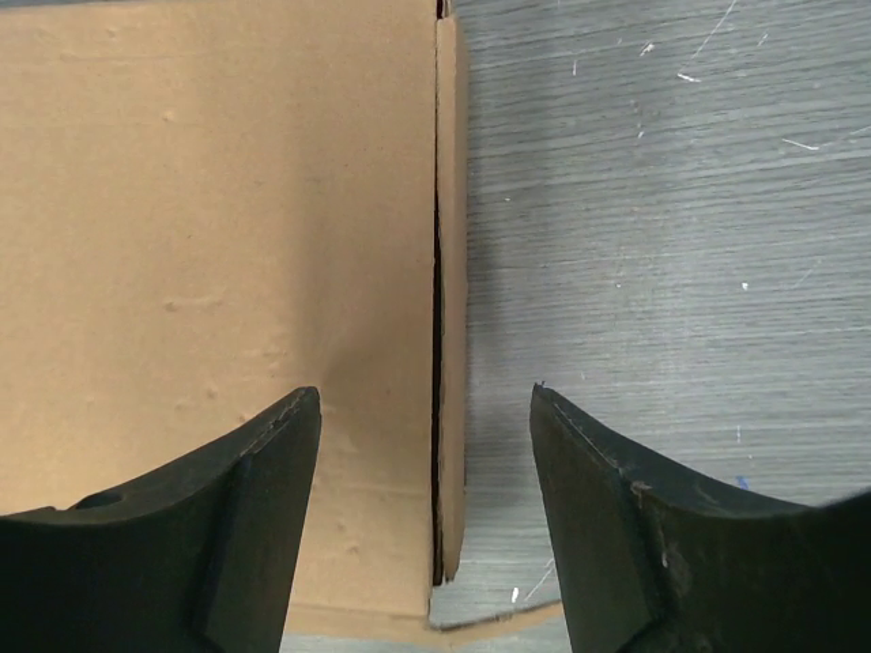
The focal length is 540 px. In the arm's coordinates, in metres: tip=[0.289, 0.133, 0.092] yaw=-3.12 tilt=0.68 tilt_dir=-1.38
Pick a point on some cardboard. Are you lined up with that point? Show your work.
Cardboard: at (232, 237)
Spot straight below the gripper: (423, 389)
Gap right in the picture: about -0.059 m
Gap up in the picture: about 0.043 m
Picture right, in the arm's axes = (cos(yaw), sin(yaw)) = (cos(-3.12), sin(-3.12)) = (-1.000, -0.022)
Picture up, in the arm's axes = (-sin(yaw), cos(yaw)) = (0.022, -1.000)
Move = gap right * picture right + gap up * picture up = -0.059 * (-1.000, -0.022) + 0.043 * (0.022, -1.000) = (0.060, -0.042) m
New position = tip + move = (0.289, 0.133) + (0.060, -0.042) = (0.349, 0.091) m
Distance to move = sqrt(0.060^2 + (-0.042)^2) = 0.073 m
Lined up (within 0.02 m)? 0.073 >= 0.02, so no
